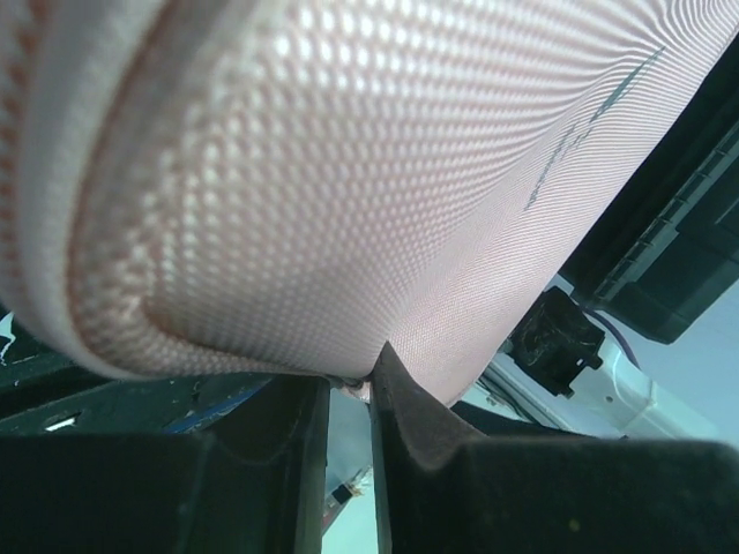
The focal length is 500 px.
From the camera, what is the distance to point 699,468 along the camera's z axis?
0.033 meters

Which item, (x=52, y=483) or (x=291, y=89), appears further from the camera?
(x=291, y=89)

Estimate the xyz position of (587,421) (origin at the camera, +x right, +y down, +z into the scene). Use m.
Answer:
(0.335, 0.223, 0.771)

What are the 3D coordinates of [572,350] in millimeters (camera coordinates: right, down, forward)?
(204, 74, 505)

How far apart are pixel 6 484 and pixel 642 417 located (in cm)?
55.8

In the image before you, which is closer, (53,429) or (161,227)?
(161,227)

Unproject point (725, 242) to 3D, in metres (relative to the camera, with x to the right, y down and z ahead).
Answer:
(0.369, -0.035, 0.522)

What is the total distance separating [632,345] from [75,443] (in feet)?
2.856

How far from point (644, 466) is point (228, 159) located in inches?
2.04

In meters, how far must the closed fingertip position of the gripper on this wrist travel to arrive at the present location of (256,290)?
0.075

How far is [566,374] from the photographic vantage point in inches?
20.30

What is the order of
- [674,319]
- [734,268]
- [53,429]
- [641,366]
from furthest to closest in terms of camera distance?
[641,366]
[674,319]
[734,268]
[53,429]

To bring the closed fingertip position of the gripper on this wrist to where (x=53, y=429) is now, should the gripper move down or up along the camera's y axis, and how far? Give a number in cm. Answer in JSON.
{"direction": "down", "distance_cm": 4.7}

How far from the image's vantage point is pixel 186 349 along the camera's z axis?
7.8 centimetres

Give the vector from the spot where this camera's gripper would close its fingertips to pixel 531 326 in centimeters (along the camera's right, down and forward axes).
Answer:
(17.7, 3.3, 38.1)

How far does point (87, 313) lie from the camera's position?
6.5cm

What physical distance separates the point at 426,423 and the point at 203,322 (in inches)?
1.51

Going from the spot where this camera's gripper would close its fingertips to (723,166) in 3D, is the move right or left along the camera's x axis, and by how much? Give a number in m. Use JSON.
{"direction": "right", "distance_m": 0.356}

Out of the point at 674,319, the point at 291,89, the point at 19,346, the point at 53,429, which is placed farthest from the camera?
the point at 674,319

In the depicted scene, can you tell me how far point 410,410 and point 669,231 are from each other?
22.03 inches

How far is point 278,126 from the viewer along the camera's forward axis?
0.061m

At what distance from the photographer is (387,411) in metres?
0.087

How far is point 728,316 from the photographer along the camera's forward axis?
698 millimetres

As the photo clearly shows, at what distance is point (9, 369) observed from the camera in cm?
17.0

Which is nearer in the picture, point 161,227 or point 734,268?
point 161,227

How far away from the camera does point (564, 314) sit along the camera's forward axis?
525 mm
